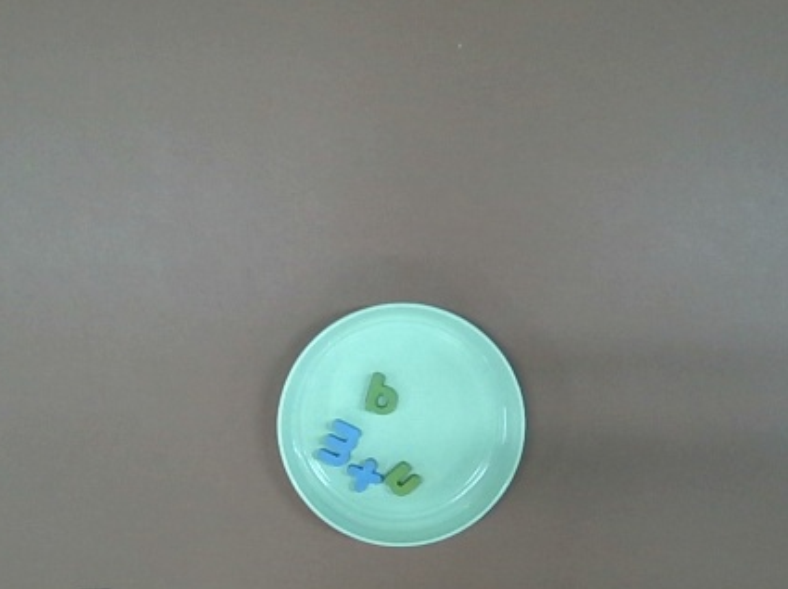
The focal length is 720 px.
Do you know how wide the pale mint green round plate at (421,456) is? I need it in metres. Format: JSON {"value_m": 0.198}
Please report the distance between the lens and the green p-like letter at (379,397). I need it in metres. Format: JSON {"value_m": 0.598}
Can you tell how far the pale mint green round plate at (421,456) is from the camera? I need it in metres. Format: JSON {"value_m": 0.605}
